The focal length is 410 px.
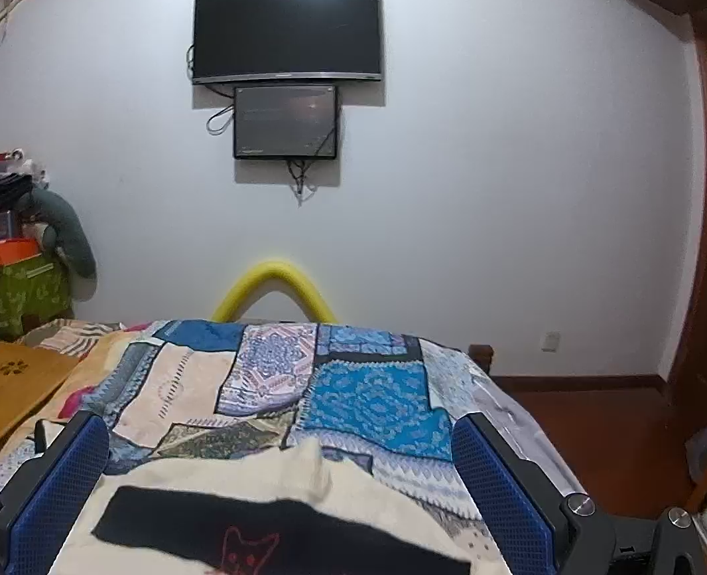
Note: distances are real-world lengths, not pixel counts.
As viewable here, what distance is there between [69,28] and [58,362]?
165.9 cm

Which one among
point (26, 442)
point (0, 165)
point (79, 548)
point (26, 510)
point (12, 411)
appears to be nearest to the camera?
point (26, 510)

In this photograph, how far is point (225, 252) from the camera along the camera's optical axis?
1.64 meters

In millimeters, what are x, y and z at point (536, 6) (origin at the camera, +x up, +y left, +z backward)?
(1219, -874, -1372)

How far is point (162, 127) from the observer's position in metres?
1.49

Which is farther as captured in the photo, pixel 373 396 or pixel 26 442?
pixel 373 396

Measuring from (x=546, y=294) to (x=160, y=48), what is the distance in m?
1.99

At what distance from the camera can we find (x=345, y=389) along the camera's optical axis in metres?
0.75

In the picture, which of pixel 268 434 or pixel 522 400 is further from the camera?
pixel 522 400

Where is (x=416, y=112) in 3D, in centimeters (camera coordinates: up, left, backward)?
(68.4, -27.1, -150.9)

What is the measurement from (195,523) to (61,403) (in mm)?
489

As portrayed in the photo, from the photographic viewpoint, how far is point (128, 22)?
1.34m

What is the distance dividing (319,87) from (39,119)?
1.37 m

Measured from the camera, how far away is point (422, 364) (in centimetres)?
80.7

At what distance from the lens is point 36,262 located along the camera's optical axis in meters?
1.35

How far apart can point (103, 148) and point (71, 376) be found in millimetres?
1223

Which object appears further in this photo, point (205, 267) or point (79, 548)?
point (205, 267)

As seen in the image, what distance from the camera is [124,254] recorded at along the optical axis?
1624 mm

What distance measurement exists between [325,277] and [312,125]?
60.7cm

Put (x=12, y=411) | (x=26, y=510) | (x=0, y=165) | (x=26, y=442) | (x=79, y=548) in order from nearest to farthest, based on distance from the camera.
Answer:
(x=26, y=510), (x=79, y=548), (x=26, y=442), (x=12, y=411), (x=0, y=165)

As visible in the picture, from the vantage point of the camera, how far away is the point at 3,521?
0.05m

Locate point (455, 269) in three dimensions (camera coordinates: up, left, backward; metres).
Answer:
(0.077, -0.429, -1.685)

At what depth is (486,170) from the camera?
1575 mm
